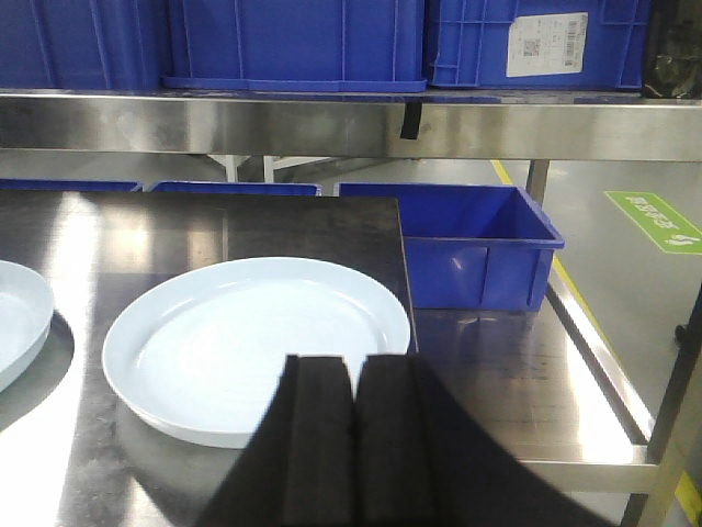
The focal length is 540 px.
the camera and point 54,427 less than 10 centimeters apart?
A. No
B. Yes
A
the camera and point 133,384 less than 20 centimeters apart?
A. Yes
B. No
B
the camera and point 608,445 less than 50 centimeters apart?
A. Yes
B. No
B
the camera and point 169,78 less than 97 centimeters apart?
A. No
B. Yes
B
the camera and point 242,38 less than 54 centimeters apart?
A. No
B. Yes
A
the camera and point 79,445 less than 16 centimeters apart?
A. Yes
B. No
B
